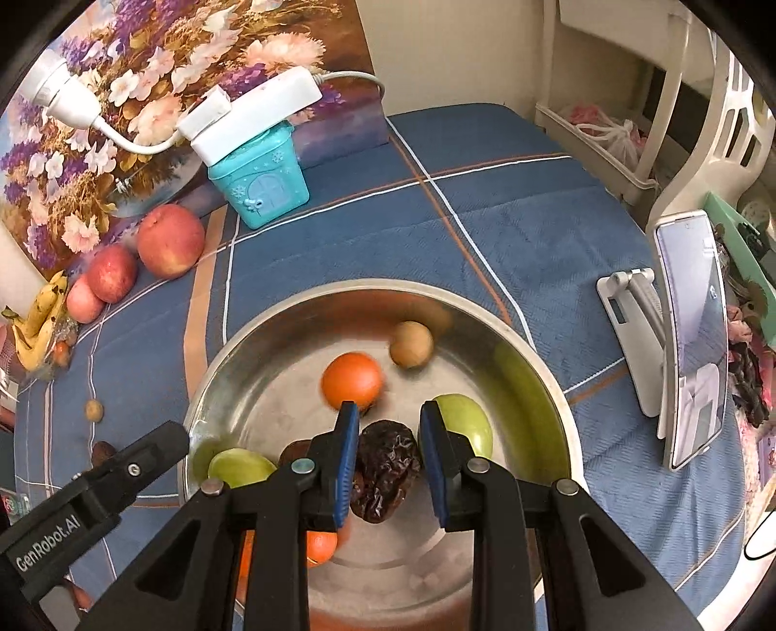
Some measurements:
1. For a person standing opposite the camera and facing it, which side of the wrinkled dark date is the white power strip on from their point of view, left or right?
right
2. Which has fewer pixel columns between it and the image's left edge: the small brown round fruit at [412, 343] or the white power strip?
the white power strip
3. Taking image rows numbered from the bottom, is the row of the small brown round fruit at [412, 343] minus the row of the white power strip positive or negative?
negative
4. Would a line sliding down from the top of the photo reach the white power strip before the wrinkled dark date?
yes
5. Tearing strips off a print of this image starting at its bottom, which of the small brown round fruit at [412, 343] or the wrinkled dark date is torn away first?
the wrinkled dark date
